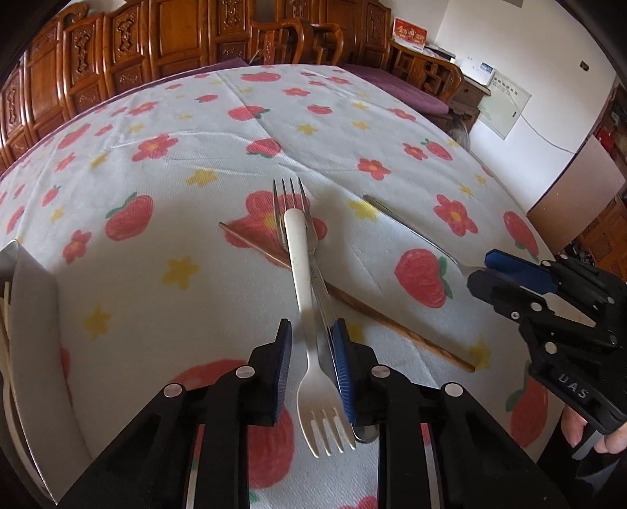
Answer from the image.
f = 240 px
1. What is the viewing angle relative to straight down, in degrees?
~34°.
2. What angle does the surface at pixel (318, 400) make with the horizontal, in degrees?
~12°.
